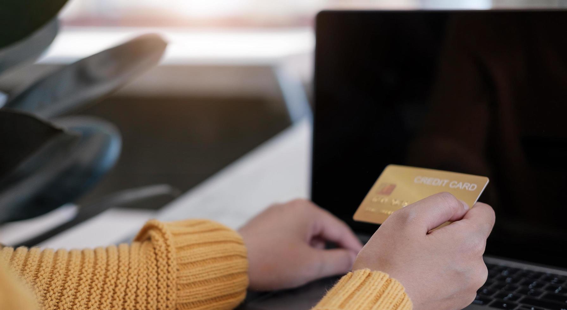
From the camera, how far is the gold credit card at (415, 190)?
49.7 cm
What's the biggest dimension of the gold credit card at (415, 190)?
8.7 cm
